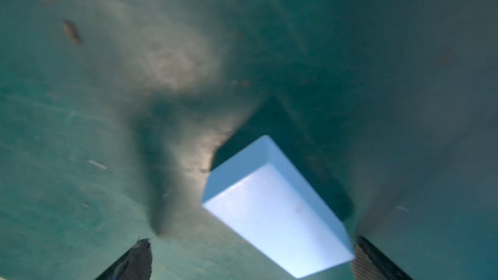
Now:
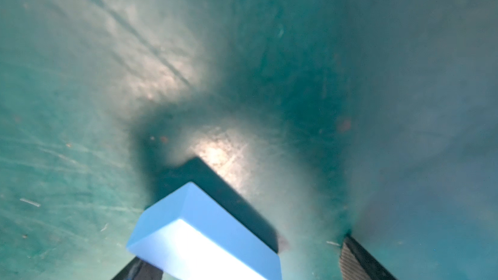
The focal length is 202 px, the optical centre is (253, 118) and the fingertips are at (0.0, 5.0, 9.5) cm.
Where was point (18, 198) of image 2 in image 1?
[87, 159]
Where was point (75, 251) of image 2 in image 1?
[133, 222]
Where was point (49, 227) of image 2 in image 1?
[112, 194]
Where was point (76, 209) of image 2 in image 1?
[141, 172]
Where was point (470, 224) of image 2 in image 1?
out of view
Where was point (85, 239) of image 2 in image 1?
[145, 208]
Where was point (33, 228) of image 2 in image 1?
[95, 196]
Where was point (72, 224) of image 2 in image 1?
[134, 190]
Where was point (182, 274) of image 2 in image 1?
[251, 236]
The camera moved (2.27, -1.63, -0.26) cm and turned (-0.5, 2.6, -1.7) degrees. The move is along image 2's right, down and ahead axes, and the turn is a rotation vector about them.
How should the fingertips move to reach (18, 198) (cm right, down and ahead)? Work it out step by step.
In image 1: (87, 159)
Lens distortion: small
Corrected for the turn = (87, 159) rotated by (0.5, -2.6, 1.7) degrees = (70, 153)
Shift in x = 70 - 18 = 52 px
Pixels from centre = 70 - 253 = -183 px
Depth = (focal length × move right - pixels from centre × move ahead) / shift = (202 × 2.27 - (-183) × (-0.26)) / 52 = (458.54 - 47.58) / 52 = 410.96 / 52 = 7.9 cm
Right of the camera ≈ -9.3 cm
Down from the camera ≈ 2.9 cm
From the fingertips = (right, down, depth) - fingertips = (-9.3, 2.9, 7.9) - (0.0, 5.0, 9.5) = (-9.3, -2.1, -1.6) cm
Is that point where the fingertips would close? no
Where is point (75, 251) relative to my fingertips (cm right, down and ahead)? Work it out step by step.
In image 1: (133, 222)
Lens distortion: small
Corrected for the turn = (133, 222) rotated by (0.5, -2.6, 1.7) degrees = (118, 219)
Shift in x = 118 - 75 = 43 px
Pixels from centre = 118 - 253 = -135 px
Depth = (focal length × move right - pixels from centre × move ahead) / shift = (202 × 2.27 - (-135) × (-0.26)) / 43 = (458.54 - 35.1) / 43 = 423.44 / 43 = 9.8 cm
Right of the camera ≈ -8.6 cm
Down from the camera ≈ 6.1 cm
From the fingertips = (right, down, depth) - fingertips = (-8.6, 6.1, 9.8) - (0.0, 5.0, 9.5) = (-8.6, 1.1, 0.3) cm
Is that point where the fingertips would close? no
